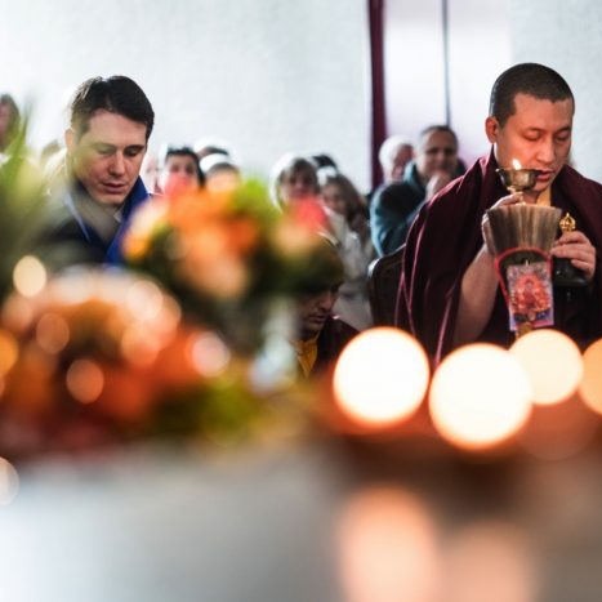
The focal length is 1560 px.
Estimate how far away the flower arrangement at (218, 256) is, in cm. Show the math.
Edge pixels: (122, 241), (341, 274)
Actual span ~ 19.2 cm
Apparent span = sqrt((341 - 122)**2 + (274 - 241)**2) = 221 px
Distance = focal length * actual span / apparent span = 1560 * 19.2 / 221 = 135.5 cm
